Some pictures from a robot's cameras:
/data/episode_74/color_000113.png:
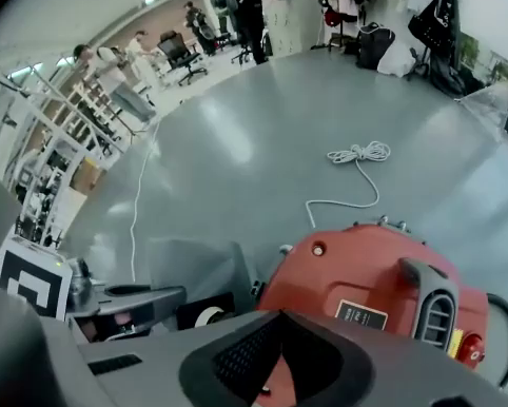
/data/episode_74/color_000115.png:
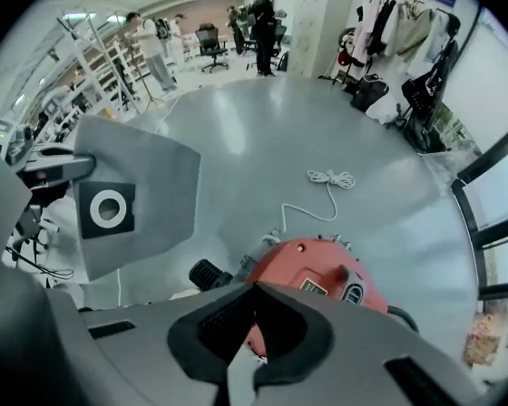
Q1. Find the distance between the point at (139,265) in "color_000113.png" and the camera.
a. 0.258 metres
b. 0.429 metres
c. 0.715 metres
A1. c

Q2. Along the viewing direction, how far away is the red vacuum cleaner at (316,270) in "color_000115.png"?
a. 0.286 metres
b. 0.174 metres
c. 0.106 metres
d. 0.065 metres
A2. b

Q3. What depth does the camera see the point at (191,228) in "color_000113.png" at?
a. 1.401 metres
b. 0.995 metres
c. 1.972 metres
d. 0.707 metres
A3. d

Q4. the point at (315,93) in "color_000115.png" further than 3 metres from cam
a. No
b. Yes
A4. a

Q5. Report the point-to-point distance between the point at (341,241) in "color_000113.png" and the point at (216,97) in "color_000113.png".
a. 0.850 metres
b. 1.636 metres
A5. b

